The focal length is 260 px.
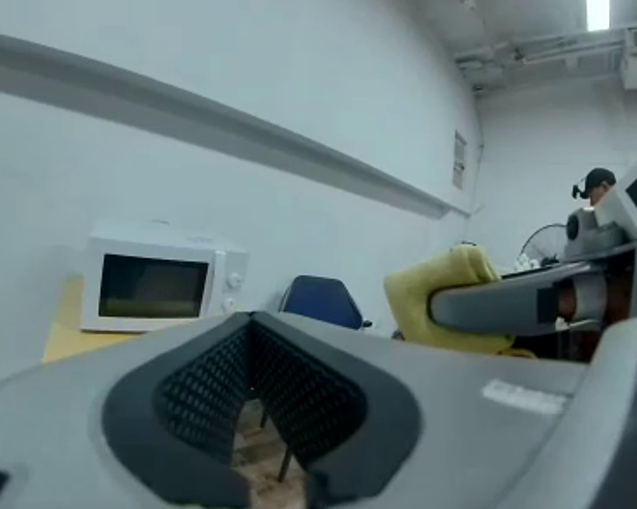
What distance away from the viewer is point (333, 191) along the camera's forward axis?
1579mm

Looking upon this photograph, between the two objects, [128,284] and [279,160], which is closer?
[128,284]

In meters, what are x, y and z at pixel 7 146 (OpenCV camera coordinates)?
(-1.022, -0.306, 0.424)

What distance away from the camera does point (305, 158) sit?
4.500 ft

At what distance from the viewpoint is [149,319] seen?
595 mm

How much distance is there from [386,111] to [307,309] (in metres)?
1.320

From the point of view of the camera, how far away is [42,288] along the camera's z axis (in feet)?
2.092

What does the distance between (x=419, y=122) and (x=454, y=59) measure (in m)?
1.464

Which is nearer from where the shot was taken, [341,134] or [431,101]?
[341,134]

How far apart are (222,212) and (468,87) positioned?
3545mm

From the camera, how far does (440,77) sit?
221.2cm

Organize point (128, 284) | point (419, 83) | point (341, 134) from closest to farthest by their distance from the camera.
point (128, 284) → point (341, 134) → point (419, 83)

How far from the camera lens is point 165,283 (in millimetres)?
602

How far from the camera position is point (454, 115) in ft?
8.283

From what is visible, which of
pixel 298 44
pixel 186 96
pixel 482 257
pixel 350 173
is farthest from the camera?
pixel 350 173

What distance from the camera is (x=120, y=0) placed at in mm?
433

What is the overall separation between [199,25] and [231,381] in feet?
3.687

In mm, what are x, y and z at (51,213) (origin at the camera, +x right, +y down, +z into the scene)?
(-920, -91, 604)

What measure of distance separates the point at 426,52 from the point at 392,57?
0.751 m

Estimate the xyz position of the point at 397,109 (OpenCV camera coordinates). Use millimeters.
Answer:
(597, -965, 1678)

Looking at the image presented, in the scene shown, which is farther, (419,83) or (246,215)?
(419,83)

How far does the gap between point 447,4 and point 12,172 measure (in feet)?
10.445

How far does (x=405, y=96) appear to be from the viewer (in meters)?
1.744
